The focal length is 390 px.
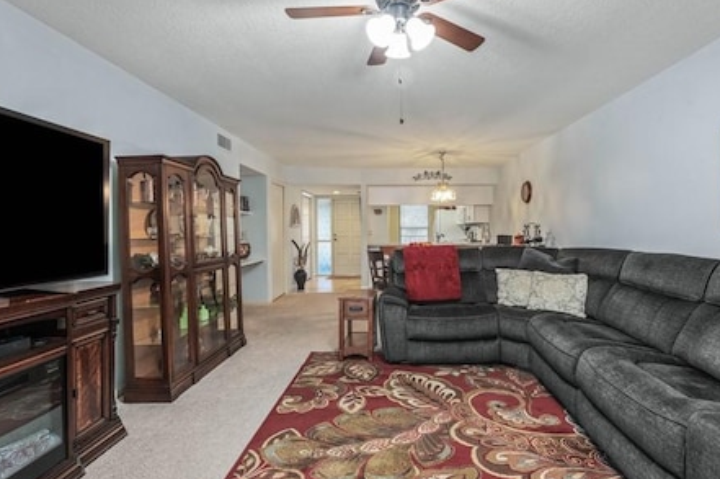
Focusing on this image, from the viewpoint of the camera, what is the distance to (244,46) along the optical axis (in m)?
2.57

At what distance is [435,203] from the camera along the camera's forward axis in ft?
23.0

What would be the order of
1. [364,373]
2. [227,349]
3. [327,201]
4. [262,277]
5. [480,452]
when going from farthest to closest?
1. [327,201]
2. [262,277]
3. [227,349]
4. [364,373]
5. [480,452]

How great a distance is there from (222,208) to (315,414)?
2.27 m

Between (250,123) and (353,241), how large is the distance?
19.0ft

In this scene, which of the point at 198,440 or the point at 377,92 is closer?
the point at 198,440

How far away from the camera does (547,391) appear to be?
2716 mm

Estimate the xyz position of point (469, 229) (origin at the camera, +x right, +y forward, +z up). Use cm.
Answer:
(220, 752, 21)

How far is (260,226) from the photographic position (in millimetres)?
6475

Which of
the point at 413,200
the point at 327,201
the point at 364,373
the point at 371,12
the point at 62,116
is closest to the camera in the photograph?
the point at 371,12

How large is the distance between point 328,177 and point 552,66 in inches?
205

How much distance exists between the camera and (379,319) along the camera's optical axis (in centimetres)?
351

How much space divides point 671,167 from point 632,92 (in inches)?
34.1

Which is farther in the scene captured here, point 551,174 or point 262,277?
point 262,277

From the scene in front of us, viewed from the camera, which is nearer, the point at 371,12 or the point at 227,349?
the point at 371,12

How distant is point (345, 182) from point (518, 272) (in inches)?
180

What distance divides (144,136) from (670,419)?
3812 millimetres

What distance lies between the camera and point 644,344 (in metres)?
2.36

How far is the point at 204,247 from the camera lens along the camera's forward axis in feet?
12.3

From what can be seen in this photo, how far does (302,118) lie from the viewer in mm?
4224

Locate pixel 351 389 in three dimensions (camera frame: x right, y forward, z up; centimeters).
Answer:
(-4, 297, -110)

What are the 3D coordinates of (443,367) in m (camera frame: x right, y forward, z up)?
(0.73, 3.32, -1.07)

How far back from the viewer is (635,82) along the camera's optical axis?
9.90 feet
